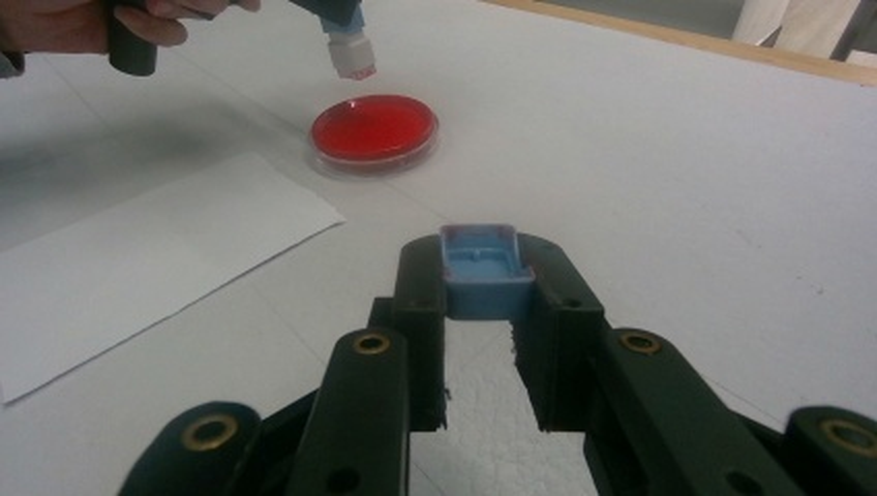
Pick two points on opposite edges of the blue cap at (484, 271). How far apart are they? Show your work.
True span ≈ 1.8 cm
Edges: (443, 271), (532, 271)
Span in the image = 532 − 443 = 89 px
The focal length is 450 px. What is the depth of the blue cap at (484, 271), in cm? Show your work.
Distance from the camera = focal length × true span ÷ span in the image = 450 × 1.8 ÷ 89 = 9.1 cm
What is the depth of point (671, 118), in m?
0.291
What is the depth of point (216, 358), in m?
0.174
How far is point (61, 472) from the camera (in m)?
0.146
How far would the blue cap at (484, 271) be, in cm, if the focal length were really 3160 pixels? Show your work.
Distance from the camera = focal length × true span ÷ span in the image = 3160 × 1.8 ÷ 89 = 63.9 cm
